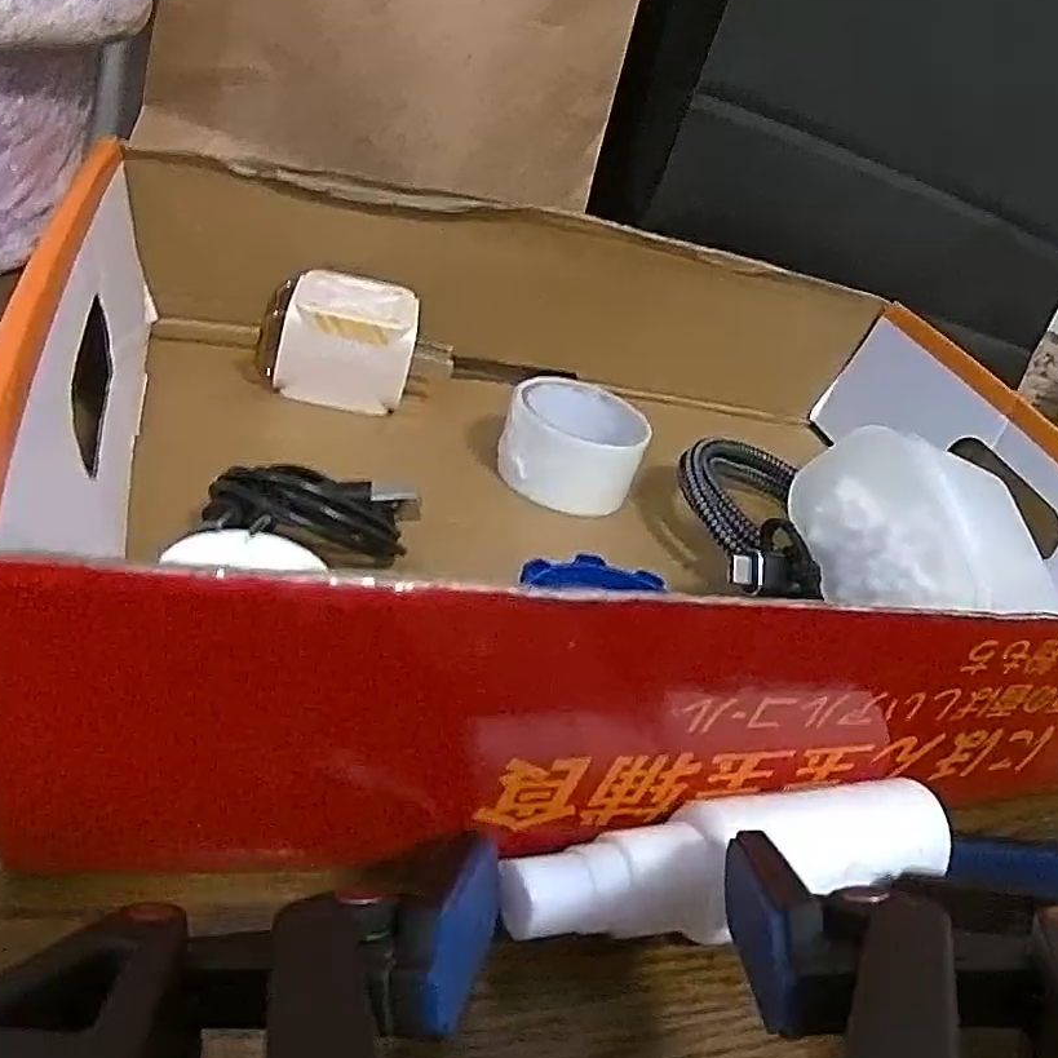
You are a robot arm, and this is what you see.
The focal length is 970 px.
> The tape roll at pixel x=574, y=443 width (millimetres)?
43 millimeters.
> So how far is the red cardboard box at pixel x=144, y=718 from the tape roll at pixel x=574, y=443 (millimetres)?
179 millimeters.
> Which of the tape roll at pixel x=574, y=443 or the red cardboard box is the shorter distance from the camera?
The red cardboard box.
